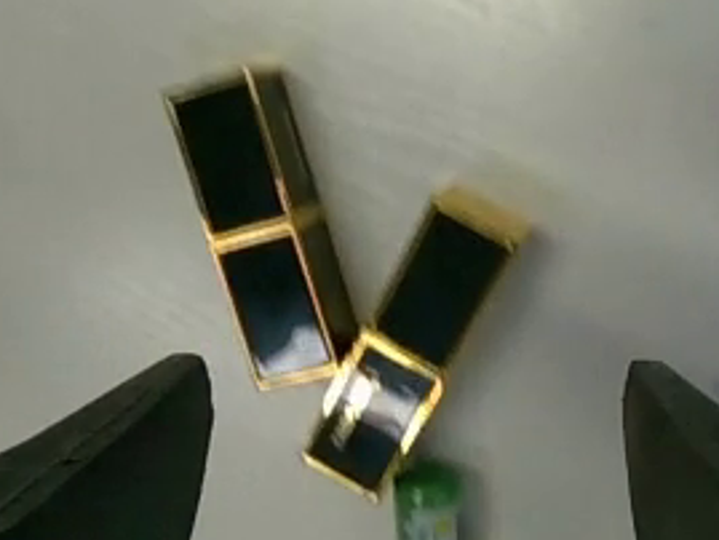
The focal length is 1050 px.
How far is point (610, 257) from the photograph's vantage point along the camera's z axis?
0.248 metres

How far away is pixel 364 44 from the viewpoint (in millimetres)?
254

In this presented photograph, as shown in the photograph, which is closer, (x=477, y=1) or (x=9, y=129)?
(x=477, y=1)

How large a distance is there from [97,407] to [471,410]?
6.07 inches

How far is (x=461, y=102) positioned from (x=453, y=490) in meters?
0.096

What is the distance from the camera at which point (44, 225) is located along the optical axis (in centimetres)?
28.9

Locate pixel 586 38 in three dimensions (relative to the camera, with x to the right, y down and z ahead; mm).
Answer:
(53, -54, 238)

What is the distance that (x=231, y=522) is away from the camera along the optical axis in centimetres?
29.3

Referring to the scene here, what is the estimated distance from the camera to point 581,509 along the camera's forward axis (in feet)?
0.863

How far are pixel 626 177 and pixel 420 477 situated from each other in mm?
90

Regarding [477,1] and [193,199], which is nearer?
[477,1]

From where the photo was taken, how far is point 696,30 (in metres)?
0.231

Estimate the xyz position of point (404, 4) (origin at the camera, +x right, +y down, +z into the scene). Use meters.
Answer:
(0.011, -0.063, 0.249)

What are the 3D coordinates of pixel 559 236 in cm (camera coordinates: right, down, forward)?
(4.8, -0.8, 25.0)

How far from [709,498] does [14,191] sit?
0.233 m

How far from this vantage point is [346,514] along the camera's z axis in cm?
28.2

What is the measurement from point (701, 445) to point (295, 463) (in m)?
0.188

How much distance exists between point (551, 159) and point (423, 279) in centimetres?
4.2

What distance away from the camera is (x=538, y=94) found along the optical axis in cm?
24.4

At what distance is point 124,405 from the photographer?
0.124 meters

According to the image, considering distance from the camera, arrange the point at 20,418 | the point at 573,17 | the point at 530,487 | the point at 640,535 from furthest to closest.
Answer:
the point at 20,418 → the point at 530,487 → the point at 573,17 → the point at 640,535

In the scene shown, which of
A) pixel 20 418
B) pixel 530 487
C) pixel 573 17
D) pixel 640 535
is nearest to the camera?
pixel 640 535

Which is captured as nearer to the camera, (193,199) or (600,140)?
(600,140)
